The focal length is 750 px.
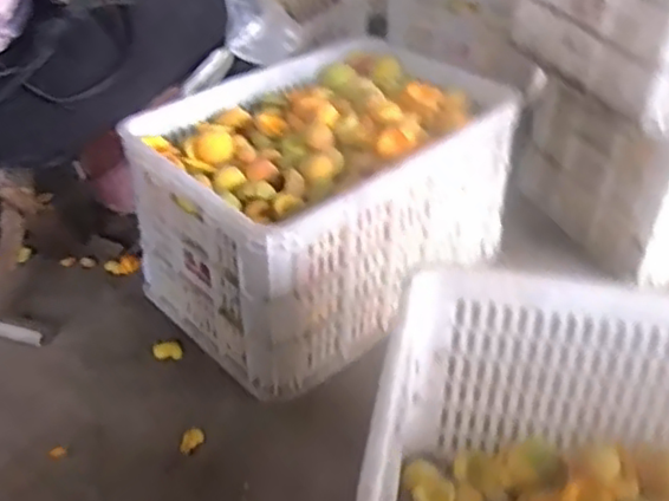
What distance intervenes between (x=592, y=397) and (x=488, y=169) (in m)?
0.372

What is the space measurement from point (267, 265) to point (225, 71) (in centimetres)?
38.5

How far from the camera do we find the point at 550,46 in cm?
106.3

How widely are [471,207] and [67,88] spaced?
1.867 ft

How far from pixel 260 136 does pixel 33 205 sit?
0.365 m

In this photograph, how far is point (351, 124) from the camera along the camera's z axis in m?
1.021

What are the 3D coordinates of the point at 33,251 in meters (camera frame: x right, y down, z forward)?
(-0.464, 0.001, 1.150)

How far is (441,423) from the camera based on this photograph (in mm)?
868

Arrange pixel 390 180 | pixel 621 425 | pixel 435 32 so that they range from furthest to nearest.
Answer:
pixel 435 32 > pixel 390 180 > pixel 621 425

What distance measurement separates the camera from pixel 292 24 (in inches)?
49.46

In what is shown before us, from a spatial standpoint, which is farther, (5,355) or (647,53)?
(5,355)

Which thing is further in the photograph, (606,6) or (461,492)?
(606,6)

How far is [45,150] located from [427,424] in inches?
24.75

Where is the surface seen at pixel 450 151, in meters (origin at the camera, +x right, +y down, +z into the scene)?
(0.150, -0.128, 0.966)

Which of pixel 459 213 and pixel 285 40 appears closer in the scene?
pixel 459 213

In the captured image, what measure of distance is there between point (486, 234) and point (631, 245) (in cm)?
20.8

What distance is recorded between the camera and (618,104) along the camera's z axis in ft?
3.287

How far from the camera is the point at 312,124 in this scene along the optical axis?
39.96 inches

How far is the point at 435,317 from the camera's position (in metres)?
0.765

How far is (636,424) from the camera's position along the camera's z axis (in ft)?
2.648

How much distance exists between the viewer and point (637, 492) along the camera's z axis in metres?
0.817

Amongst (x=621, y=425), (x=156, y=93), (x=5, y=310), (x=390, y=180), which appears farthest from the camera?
(x=5, y=310)

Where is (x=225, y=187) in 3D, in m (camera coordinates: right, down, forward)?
(-0.137, -0.079, 0.932)
